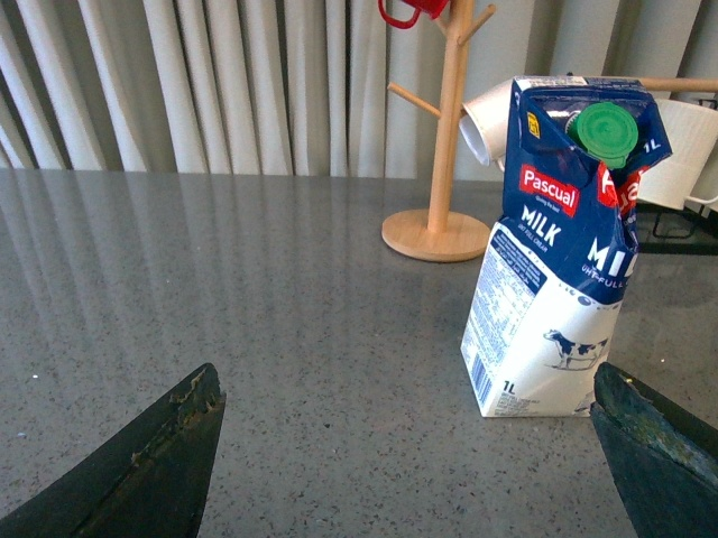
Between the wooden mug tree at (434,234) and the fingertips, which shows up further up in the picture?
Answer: The wooden mug tree at (434,234).
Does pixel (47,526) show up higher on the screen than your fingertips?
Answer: No.
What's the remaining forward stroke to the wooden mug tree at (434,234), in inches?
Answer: 15.2 inches.
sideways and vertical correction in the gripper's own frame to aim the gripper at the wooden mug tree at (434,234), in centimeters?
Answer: Right by 7.8 centimeters, down by 14.4 centimeters.
